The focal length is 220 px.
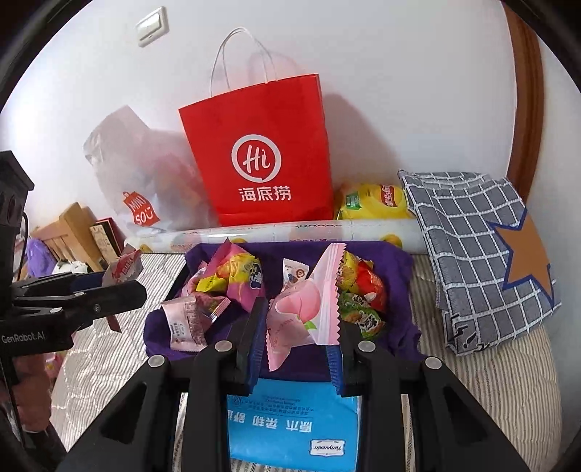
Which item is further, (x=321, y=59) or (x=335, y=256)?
(x=321, y=59)

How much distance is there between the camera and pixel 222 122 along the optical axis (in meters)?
0.290

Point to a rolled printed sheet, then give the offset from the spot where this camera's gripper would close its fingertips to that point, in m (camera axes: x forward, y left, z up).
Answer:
(290,232), offset (0.221, 0.008, 0.058)

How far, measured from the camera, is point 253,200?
38.6 cm

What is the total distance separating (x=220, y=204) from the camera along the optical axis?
406 millimetres

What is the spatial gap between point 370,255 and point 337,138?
0.774 feet

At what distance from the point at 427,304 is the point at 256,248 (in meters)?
0.277

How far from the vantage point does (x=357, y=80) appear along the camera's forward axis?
0.306 metres

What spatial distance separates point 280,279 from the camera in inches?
13.13

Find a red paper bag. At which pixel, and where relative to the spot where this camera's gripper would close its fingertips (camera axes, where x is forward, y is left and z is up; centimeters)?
(261, 153), offset (19.0, 5.2, 18.0)

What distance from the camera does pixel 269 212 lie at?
39.5 centimetres

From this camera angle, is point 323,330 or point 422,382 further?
point 323,330

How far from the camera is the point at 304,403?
0.152 metres

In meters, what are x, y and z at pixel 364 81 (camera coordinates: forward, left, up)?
(0.305, -0.124, 0.295)

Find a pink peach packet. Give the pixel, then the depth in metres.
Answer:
(303, 305), 0.101 metres

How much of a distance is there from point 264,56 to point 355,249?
379 mm

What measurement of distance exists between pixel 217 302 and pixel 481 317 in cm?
33.6

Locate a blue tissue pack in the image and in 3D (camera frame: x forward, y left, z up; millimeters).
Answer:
[290,425], at (137, 3, -143)

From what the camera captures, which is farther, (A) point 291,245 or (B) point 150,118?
(B) point 150,118

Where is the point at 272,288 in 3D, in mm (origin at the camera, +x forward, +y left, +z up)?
(323, 32, -61)

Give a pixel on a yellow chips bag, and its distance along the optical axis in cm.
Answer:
(373, 202), 38.8 cm

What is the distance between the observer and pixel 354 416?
0.452ft
